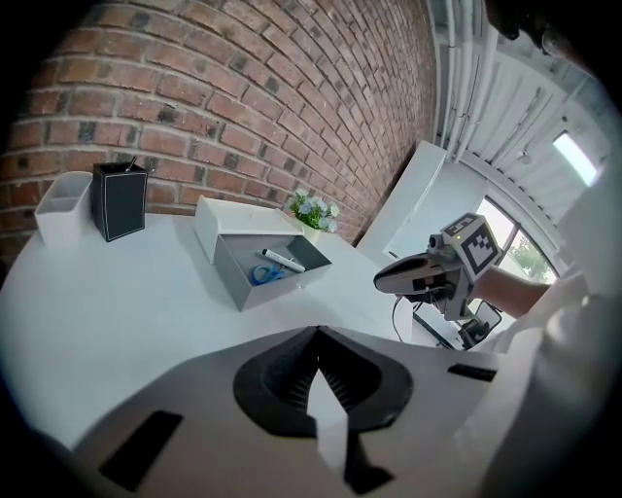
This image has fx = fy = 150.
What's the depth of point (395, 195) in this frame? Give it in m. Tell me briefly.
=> The depth of point (395, 195) is 1.223m.
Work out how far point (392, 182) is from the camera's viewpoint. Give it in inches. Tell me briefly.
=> Point (392, 182) sits 51.1in from the camera.
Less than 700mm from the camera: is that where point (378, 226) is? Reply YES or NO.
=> NO.
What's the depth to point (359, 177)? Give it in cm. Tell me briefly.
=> The distance between the lens and point (359, 177) is 83.0cm.
